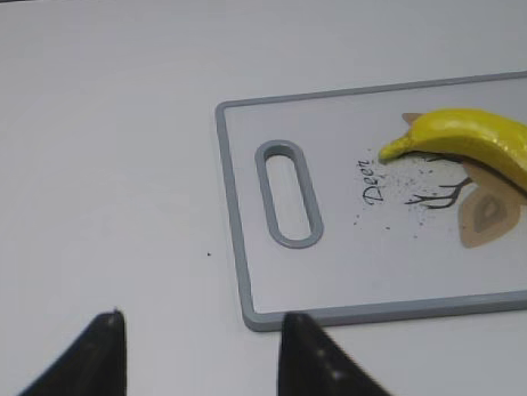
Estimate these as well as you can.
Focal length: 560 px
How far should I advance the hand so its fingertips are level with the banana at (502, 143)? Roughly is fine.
31 cm
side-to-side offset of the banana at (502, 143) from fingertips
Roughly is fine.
Right: 23 cm
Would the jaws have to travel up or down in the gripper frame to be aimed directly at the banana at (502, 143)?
Down
